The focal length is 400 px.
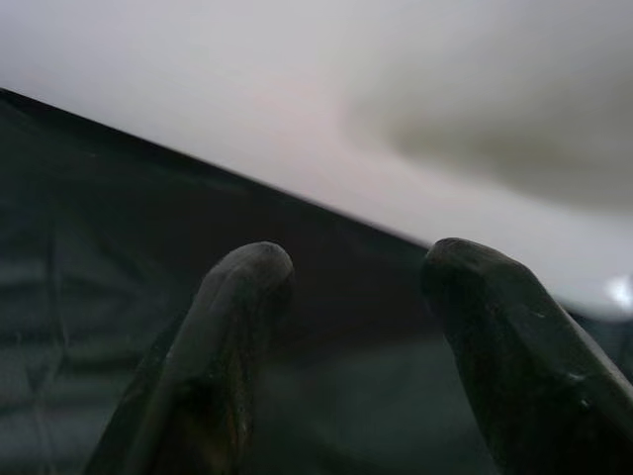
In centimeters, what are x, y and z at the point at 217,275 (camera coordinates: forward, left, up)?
(7.5, 1.9, -0.8)

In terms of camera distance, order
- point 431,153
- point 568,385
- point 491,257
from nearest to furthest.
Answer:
point 568,385 < point 491,257 < point 431,153

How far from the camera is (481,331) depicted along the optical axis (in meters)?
0.072

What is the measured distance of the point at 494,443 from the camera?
2.71 inches

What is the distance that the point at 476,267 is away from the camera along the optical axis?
2.99 inches

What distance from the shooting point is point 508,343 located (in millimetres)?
64

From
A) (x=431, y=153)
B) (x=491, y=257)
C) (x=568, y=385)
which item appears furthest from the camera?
(x=431, y=153)

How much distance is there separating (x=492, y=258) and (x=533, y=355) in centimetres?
2.2

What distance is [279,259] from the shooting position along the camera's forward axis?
0.092 meters

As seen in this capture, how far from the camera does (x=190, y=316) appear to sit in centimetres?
6.5

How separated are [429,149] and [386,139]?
1.6 centimetres

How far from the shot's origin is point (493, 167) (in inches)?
5.31

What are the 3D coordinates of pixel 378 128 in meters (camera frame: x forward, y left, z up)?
(0.145, -0.020, 0.038)

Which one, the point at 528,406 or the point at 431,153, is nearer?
the point at 528,406

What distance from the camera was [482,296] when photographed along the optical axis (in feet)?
0.235

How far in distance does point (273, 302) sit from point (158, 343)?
0.097ft

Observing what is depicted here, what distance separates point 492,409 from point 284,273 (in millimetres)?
49

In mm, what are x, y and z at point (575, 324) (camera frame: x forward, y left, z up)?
(63, -40, -14)

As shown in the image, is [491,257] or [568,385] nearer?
[568,385]

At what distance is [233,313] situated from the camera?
2.63 inches

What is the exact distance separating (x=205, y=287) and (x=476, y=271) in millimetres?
50
